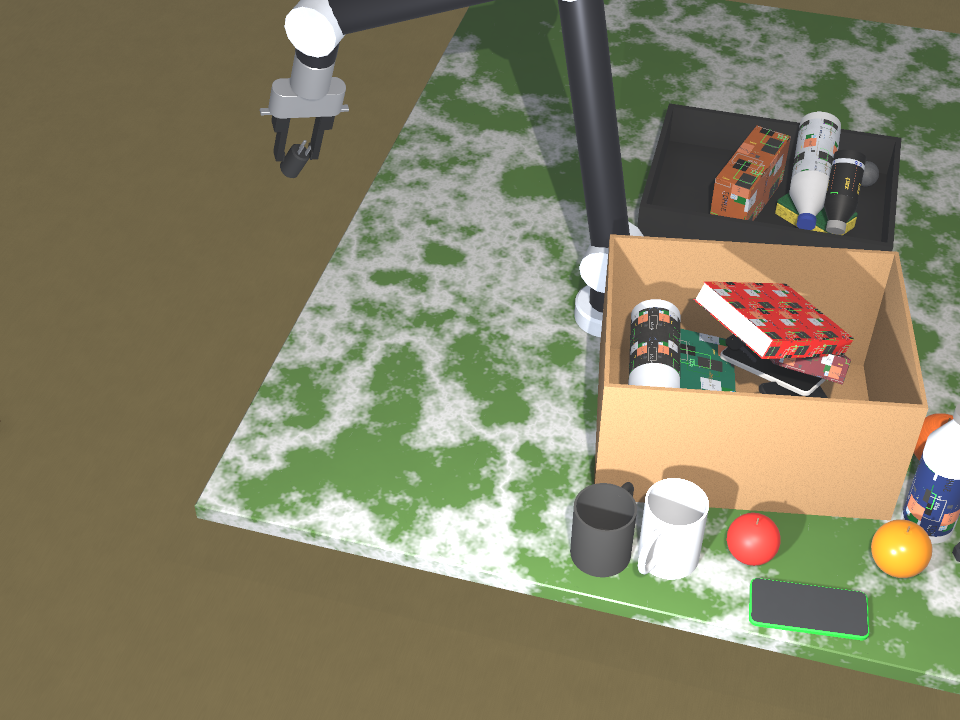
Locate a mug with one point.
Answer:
(668,541)

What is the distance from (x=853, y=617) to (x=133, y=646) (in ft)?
4.25

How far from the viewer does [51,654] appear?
95.21 inches

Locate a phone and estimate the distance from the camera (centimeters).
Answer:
[809,609], 174.6 centimeters

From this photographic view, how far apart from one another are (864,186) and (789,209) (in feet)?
0.59

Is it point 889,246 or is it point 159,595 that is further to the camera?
point 159,595

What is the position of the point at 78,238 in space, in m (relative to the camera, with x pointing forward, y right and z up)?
(3.226, -0.939, 0.284)

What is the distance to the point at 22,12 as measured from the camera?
3940 millimetres

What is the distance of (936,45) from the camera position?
270.1 centimetres

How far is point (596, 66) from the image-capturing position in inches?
71.48

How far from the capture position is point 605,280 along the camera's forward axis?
203.5cm

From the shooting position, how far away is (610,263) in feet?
6.22

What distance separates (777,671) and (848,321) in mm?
714

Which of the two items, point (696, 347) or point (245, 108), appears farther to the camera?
point (245, 108)

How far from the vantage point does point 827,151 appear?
2.26 m

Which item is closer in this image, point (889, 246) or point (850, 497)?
point (850, 497)

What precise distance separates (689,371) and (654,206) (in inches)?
15.06

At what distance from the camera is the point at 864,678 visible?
238.9 centimetres

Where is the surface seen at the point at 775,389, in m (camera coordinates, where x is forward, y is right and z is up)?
(1.912, 0.409, -0.041)
